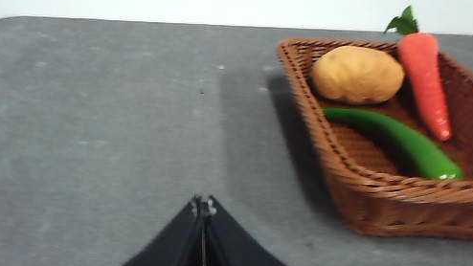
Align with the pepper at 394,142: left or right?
right
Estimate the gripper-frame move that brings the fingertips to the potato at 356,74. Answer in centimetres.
15.8 centimetres right; 3.8 centimetres down; 32.4 centimetres forward
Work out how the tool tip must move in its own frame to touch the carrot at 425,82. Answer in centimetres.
22.7 centimetres right; 4.6 centimetres down; 31.9 centimetres forward
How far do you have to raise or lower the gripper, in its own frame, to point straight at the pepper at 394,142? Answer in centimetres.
7.3 centimetres down
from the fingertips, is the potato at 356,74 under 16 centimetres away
nope
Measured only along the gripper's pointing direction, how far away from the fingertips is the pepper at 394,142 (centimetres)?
around 22.7 centimetres
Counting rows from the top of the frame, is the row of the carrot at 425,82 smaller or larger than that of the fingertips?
smaller
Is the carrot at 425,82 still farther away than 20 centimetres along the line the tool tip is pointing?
yep
